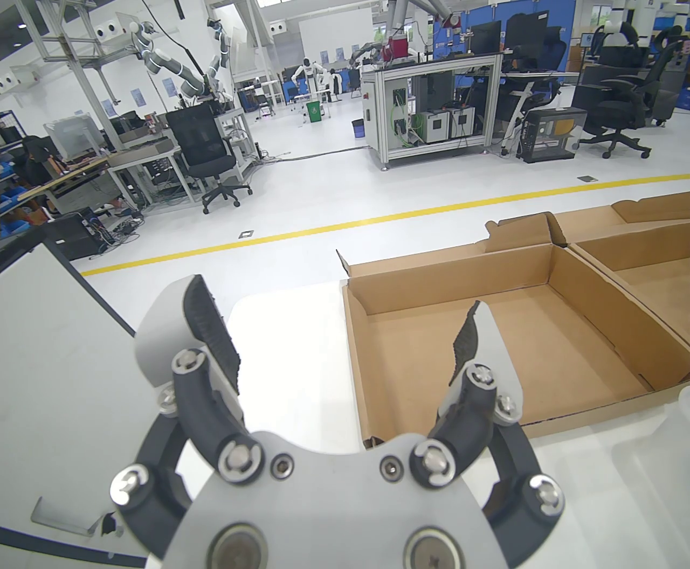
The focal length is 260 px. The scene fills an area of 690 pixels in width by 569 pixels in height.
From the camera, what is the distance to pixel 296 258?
76.19 inches

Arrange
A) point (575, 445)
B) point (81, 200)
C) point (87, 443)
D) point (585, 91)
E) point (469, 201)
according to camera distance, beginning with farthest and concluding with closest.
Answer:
point (81, 200) → point (585, 91) → point (469, 201) → point (87, 443) → point (575, 445)

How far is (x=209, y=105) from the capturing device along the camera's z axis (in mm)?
2861

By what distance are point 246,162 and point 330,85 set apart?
3778 mm

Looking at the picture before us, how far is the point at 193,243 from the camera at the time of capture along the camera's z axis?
2.445 m

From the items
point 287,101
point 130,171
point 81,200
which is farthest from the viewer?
point 287,101

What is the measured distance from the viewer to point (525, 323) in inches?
13.58

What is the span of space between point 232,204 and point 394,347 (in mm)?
3208

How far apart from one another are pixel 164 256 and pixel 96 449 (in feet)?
7.822

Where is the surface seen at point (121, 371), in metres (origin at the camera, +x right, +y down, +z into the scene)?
(-0.431, 0.168, 0.495)

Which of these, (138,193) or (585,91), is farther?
(138,193)

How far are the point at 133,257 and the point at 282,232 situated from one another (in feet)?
5.135

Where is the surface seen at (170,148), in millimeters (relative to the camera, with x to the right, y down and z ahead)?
(-2077, -1749, 3123)

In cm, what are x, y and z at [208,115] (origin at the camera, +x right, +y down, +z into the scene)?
(-140.1, -190.4, 274.4)

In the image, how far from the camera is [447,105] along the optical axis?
9.455ft

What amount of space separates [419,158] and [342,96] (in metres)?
4.325

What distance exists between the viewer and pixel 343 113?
17.879 ft

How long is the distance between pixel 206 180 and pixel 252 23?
4407mm

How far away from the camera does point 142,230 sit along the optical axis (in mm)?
2979

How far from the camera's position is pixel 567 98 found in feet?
11.543

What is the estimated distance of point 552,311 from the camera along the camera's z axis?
1.144ft

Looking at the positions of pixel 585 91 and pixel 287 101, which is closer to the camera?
pixel 585 91
